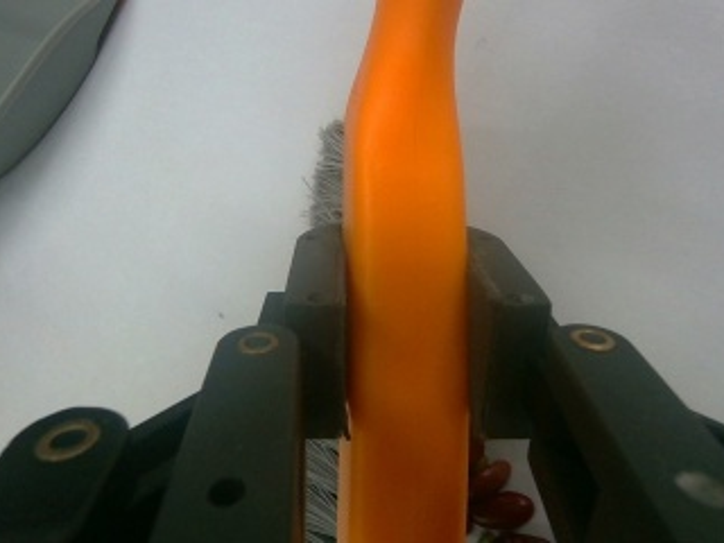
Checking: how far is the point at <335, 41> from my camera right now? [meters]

0.163 meters.

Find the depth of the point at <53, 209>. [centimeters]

20.3 centimeters.

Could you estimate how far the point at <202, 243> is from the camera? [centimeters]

17.2 centimeters.

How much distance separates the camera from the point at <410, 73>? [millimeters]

74 millimeters.

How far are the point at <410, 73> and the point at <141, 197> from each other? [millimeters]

144 millimeters.

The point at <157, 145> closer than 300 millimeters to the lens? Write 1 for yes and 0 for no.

1

